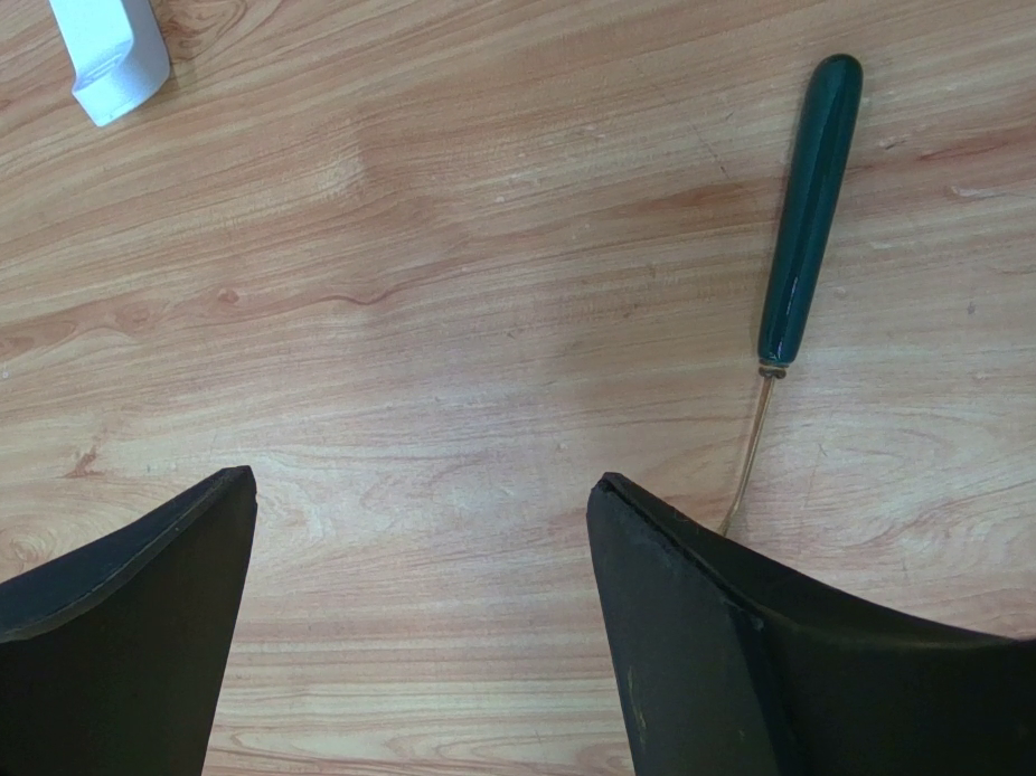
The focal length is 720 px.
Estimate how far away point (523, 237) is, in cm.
23.5
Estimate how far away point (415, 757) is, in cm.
28.0
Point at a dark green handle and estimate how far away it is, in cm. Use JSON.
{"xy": [835, 87], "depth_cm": 18.6}
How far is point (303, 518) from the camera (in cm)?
28.3
